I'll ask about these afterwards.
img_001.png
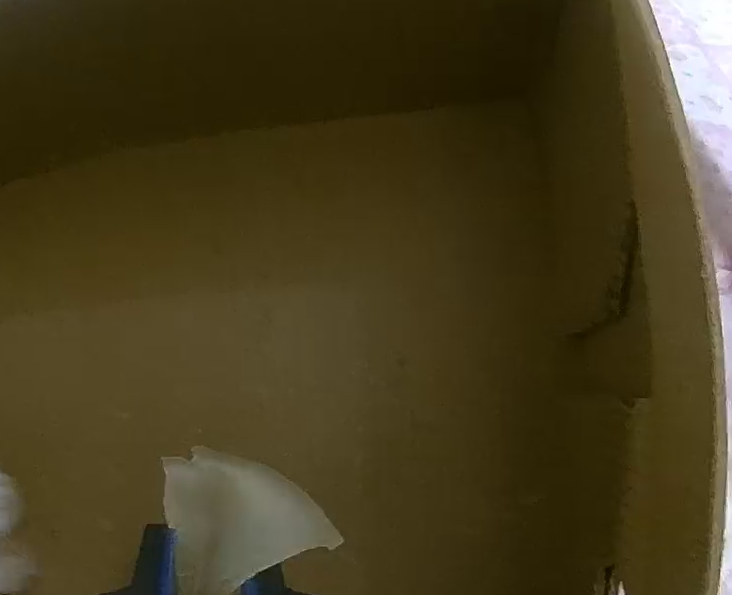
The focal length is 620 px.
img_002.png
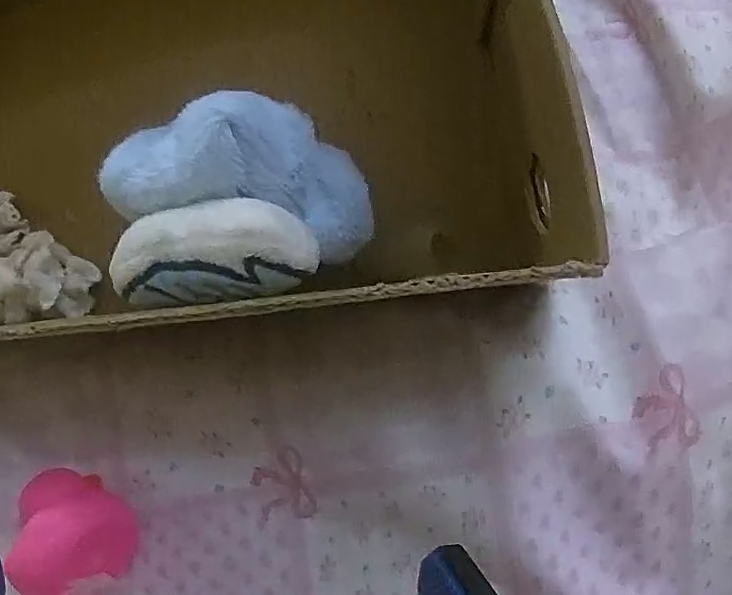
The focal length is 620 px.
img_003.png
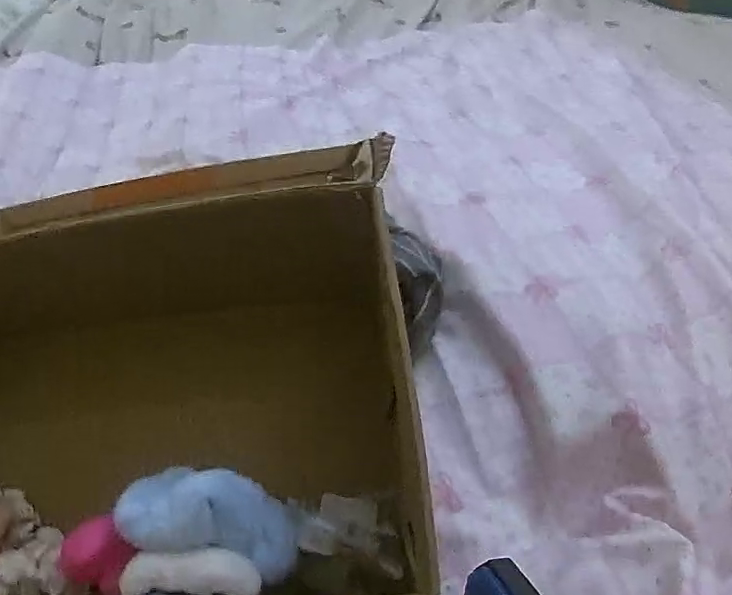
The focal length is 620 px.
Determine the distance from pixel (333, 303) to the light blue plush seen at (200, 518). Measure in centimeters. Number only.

16.0

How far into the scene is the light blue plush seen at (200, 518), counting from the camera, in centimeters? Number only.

23.0

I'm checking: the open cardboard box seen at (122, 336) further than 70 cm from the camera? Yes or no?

No

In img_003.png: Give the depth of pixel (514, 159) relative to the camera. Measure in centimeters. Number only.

58.1

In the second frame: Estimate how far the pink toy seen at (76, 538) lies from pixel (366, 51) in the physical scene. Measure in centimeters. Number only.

20.4

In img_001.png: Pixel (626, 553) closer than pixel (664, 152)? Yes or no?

No

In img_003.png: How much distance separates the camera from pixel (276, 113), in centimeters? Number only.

66.9

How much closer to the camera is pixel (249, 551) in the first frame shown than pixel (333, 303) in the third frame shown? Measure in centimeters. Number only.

24.8

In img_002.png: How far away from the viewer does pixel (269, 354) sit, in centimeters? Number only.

19.9

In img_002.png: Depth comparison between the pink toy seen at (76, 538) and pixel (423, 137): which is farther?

pixel (423, 137)

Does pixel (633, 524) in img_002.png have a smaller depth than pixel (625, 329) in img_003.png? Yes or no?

Yes

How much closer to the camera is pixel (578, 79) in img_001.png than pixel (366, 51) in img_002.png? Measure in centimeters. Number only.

9.3

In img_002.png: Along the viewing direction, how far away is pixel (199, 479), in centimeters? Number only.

19.2

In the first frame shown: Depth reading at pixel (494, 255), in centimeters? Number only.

18.8

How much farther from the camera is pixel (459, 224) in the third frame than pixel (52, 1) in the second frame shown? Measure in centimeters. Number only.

24.0

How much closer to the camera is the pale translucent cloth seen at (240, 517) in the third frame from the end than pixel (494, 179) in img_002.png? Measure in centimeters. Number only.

10.6

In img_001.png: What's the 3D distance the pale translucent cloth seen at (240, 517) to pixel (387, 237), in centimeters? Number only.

10.6

